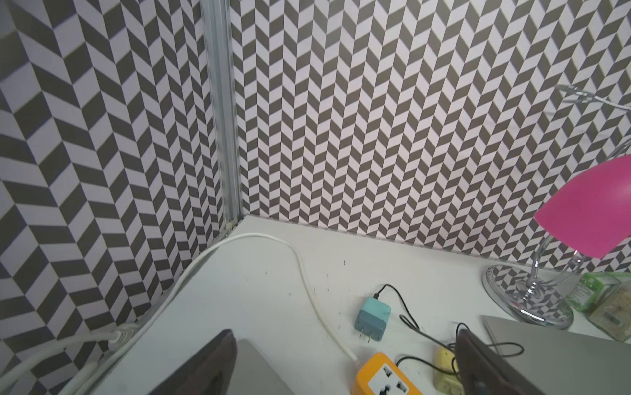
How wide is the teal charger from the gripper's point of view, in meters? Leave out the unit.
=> 0.039
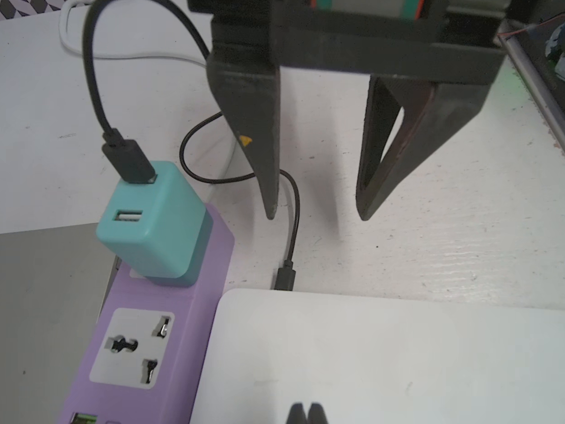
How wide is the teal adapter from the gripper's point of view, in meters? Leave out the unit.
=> 0.048
